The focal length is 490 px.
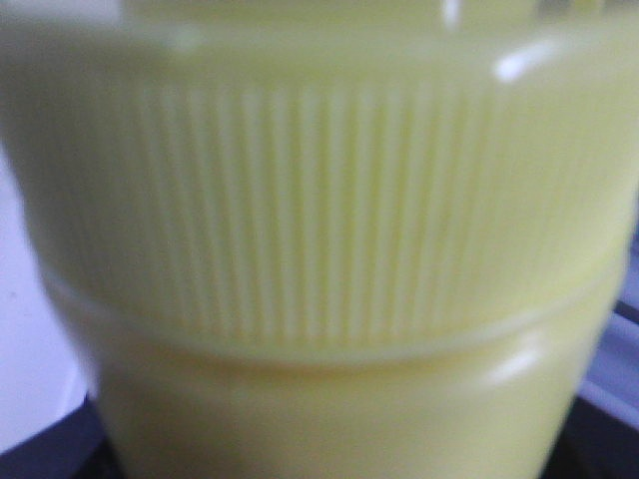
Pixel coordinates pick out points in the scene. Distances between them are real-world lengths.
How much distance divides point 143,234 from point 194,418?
0.029 metres

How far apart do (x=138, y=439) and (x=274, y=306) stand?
0.084ft

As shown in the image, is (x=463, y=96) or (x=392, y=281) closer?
(x=392, y=281)

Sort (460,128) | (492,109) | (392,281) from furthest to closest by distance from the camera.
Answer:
(492,109) > (460,128) > (392,281)

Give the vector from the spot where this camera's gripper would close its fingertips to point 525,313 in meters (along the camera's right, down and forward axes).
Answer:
(0.049, -0.011, 0.006)

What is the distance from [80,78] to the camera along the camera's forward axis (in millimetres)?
83

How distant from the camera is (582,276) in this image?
191mm

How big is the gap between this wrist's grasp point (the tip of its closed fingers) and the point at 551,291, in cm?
8.2

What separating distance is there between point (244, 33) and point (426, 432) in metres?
0.086

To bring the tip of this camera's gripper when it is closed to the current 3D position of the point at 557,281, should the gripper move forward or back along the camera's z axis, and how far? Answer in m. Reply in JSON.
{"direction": "forward", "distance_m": 0.048}

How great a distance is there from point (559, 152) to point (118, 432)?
167mm

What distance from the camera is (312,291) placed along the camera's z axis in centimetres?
7.2

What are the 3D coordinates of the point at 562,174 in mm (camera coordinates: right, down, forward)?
(86, -19, 173)

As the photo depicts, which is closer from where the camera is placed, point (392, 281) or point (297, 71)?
point (392, 281)

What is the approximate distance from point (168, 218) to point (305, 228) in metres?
0.020

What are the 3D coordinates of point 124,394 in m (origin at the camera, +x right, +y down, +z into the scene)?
(-0.024, 0.021, 0.061)

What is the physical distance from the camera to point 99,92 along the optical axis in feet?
0.271

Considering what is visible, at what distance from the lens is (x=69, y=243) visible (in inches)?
3.31

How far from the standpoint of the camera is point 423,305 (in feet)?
0.272

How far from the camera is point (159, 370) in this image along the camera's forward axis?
0.218 ft

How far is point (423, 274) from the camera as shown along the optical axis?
0.081 m

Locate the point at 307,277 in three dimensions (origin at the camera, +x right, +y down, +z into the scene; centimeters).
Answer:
(-0.1, 0.7, 7.1)

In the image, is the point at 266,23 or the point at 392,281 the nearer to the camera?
the point at 392,281

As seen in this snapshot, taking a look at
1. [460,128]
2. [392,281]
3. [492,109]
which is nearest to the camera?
[392,281]

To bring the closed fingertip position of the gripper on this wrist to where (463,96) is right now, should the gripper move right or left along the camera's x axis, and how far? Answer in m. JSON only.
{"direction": "right", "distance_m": 0.029}

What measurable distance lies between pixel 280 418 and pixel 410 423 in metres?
0.019

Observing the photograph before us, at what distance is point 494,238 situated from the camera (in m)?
0.113
